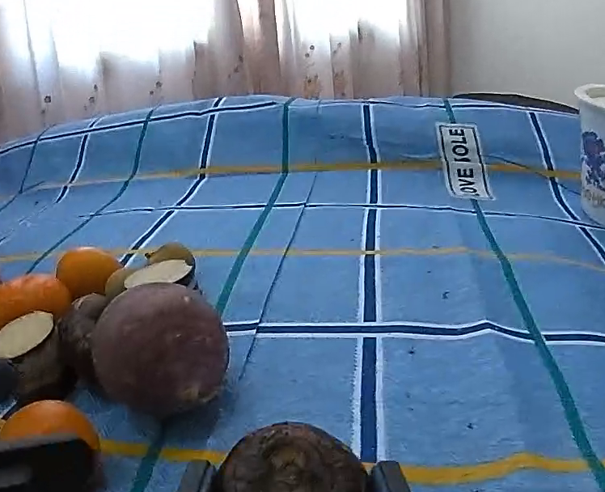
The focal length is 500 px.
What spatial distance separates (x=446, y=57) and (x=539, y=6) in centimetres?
56.3

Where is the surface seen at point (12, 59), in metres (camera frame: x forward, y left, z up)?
(1.003, 0.684, 0.490)

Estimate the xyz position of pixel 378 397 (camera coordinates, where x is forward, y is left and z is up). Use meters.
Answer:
(0.174, -0.028, -0.055)

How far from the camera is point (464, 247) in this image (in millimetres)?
285

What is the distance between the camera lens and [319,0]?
1717mm

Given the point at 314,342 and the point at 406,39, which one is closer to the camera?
the point at 314,342

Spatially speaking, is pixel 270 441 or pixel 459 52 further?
pixel 459 52

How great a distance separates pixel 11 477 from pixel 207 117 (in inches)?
16.97

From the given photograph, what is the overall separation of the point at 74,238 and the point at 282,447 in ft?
0.999

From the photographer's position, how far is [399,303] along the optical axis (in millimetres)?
232

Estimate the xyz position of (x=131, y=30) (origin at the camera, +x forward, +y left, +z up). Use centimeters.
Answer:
(125.1, 46.4, 62.7)

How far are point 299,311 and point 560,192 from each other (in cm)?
27.1

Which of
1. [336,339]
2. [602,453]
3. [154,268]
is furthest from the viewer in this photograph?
[154,268]

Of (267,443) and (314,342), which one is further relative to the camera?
(314,342)

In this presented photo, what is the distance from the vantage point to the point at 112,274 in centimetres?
24.9

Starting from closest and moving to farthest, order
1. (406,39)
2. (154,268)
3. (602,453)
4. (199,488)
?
1. (199,488)
2. (602,453)
3. (154,268)
4. (406,39)

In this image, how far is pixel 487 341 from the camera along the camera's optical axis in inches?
7.83

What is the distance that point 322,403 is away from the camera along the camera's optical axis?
0.174 metres

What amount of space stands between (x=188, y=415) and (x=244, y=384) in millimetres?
26

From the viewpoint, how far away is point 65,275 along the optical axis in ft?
0.819

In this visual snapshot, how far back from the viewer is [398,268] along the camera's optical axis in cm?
26.4

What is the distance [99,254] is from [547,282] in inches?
9.62

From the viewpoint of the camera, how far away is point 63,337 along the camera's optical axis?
7.23 inches
